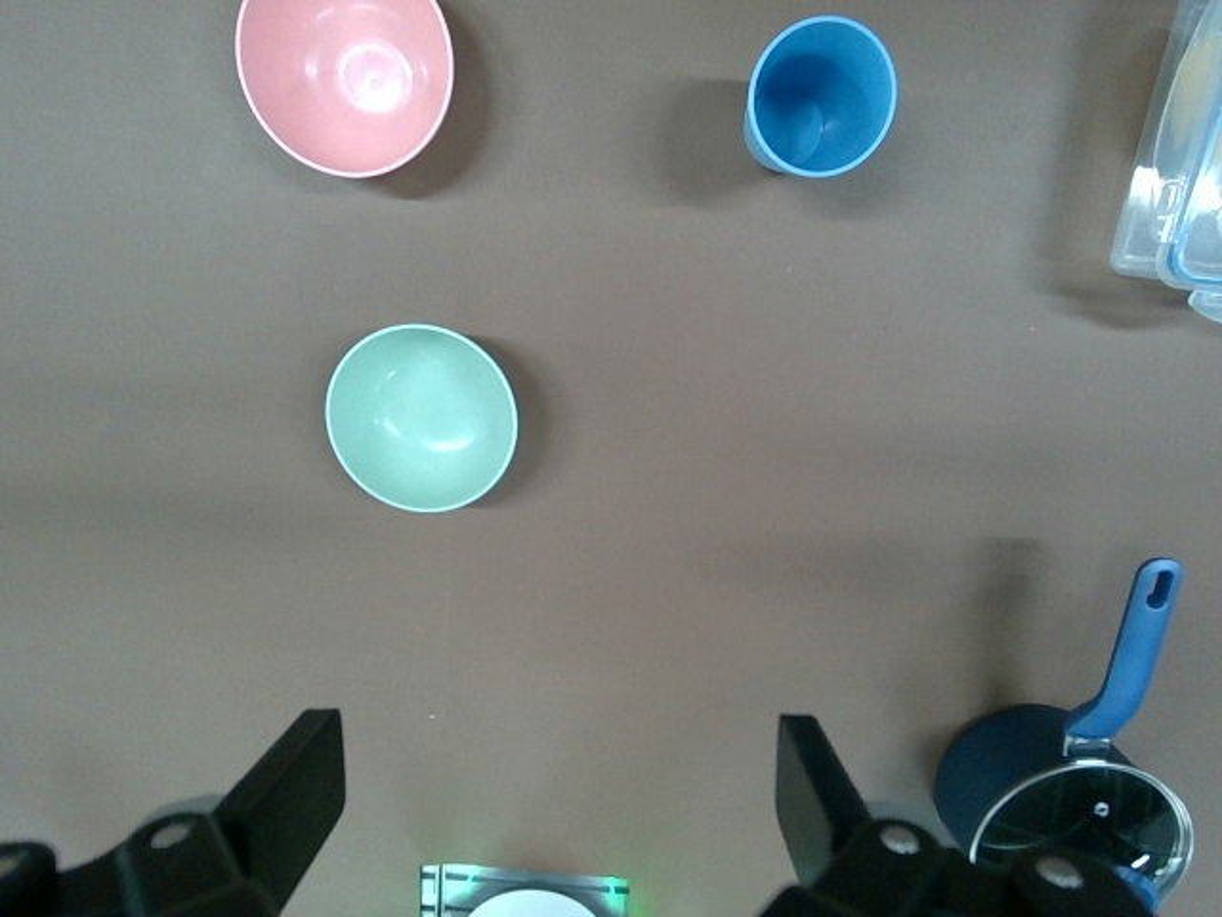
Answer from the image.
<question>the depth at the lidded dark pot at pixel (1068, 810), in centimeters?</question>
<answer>approx. 57.6 centimeters</answer>
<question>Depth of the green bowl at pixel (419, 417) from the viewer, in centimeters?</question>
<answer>approx. 57.1 centimeters</answer>
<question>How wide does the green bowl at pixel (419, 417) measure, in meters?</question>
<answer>approx. 0.140 meters</answer>
